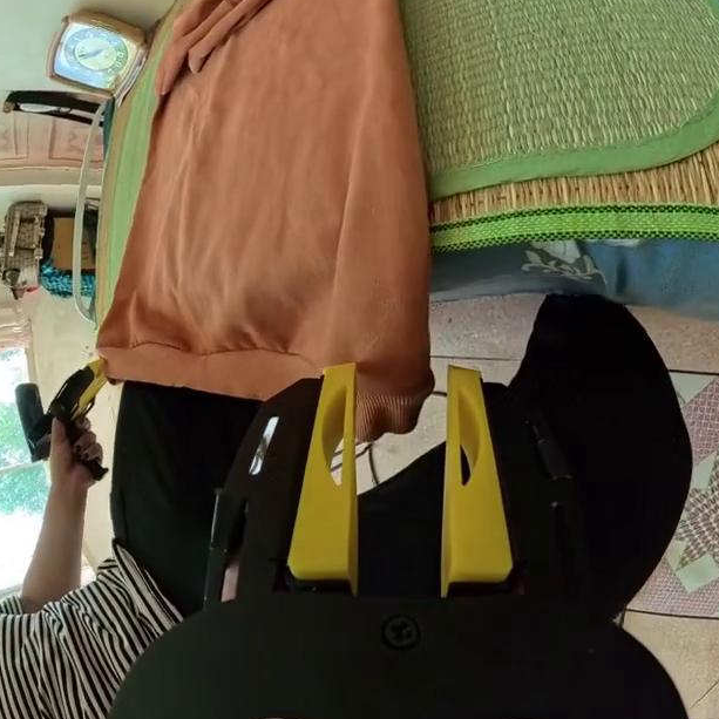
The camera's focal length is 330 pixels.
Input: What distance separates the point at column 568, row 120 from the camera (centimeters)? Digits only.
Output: 10.4
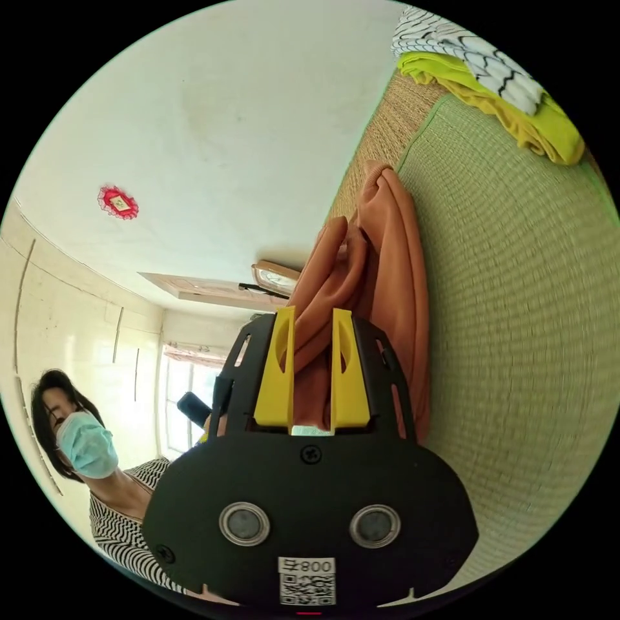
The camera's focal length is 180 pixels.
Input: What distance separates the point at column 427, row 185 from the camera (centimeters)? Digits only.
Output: 15.2
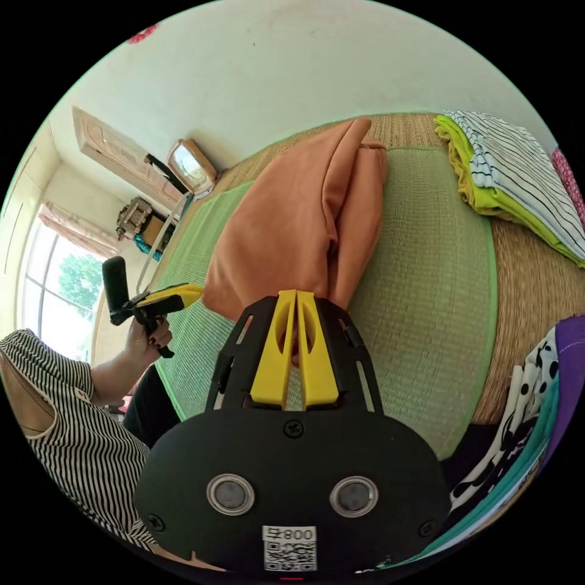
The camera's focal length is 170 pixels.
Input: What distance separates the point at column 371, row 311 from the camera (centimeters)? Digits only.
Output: 19.3
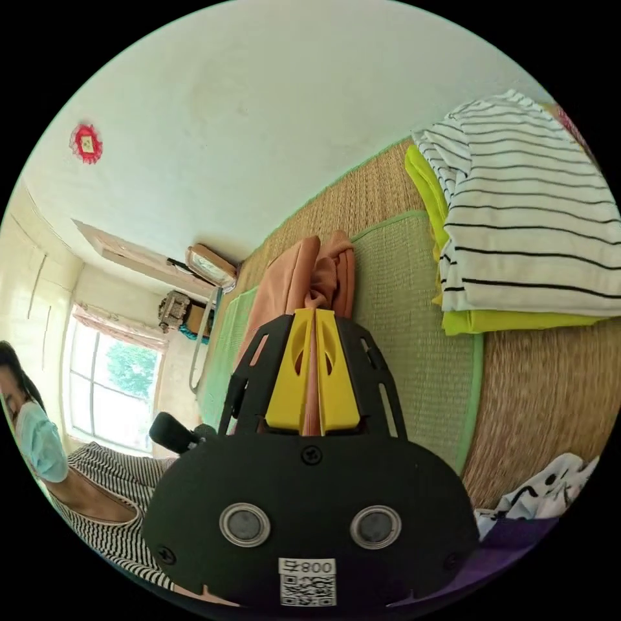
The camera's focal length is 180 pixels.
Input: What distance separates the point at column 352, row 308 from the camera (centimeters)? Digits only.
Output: 28.4
